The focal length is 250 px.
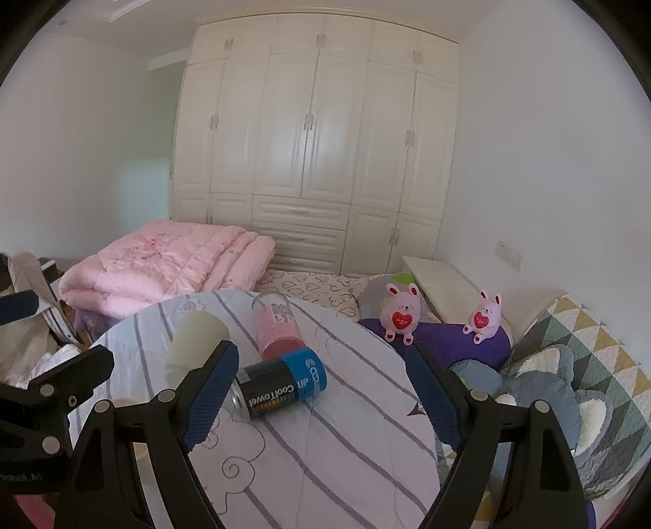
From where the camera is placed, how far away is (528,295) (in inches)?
33.30

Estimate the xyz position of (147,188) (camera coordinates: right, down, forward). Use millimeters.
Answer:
(-2299, -1202, 2589)

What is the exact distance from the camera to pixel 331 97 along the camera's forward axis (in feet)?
5.085

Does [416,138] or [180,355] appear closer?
[180,355]

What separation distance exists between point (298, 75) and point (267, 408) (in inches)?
83.23

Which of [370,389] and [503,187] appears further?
[503,187]

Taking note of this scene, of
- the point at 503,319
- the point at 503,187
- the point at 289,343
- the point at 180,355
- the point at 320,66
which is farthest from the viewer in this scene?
the point at 320,66

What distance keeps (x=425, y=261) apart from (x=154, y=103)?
369.5cm

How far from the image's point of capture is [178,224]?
4.944ft

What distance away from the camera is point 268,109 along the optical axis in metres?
1.595

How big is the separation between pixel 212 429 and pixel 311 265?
1880mm

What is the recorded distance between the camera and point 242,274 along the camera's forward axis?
1.143 m

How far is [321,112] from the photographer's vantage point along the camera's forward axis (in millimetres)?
1607

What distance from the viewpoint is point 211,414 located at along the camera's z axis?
76 millimetres

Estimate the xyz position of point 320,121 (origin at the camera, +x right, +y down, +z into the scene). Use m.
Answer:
(0.002, -1.197, 1.638)

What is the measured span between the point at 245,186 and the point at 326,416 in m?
1.921

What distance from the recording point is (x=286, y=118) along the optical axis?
64.21 inches

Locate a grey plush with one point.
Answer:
(562, 399)
